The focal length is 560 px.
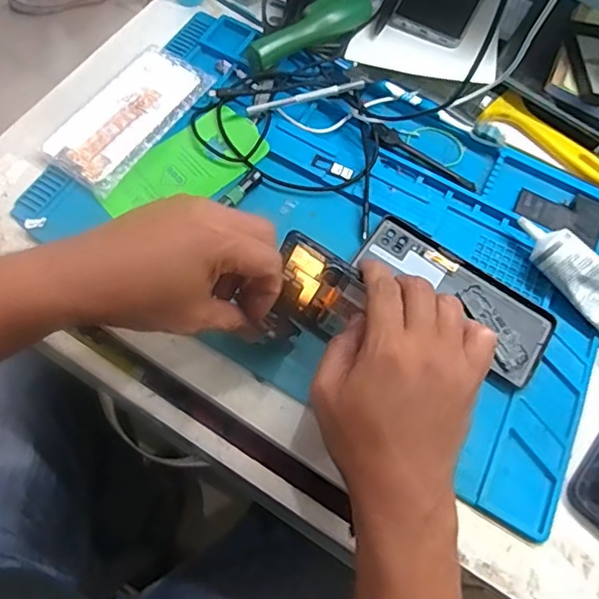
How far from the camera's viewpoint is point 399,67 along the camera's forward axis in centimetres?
55.5

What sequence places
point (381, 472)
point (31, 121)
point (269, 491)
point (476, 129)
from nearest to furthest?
point (381, 472) → point (269, 491) → point (31, 121) → point (476, 129)

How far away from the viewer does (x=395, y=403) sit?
13.41 inches

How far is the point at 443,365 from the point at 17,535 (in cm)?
41.1

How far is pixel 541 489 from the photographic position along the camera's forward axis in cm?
43.8

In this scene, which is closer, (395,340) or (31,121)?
(395,340)

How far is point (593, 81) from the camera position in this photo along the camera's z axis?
0.537 meters

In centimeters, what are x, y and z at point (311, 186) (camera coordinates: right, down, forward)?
(0.8, -10.6, 50.3)

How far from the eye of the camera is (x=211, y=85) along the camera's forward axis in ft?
1.710

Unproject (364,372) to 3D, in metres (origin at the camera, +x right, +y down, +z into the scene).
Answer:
(0.036, 0.042, 0.349)

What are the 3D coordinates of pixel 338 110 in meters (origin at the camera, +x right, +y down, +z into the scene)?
(0.036, -0.189, 0.539)

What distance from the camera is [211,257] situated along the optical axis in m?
0.322

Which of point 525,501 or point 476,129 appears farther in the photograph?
point 476,129

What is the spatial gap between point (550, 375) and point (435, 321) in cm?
14.9

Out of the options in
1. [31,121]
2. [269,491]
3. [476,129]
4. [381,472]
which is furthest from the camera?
[476,129]

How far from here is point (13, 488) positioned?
1.708 feet

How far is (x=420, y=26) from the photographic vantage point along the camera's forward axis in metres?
0.568

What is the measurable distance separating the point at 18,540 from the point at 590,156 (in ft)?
2.129

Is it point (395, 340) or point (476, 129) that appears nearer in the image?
point (395, 340)

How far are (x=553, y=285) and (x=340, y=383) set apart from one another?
24.6cm

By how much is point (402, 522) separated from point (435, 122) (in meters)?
0.376

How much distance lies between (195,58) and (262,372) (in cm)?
33.0

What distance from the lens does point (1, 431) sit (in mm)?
555
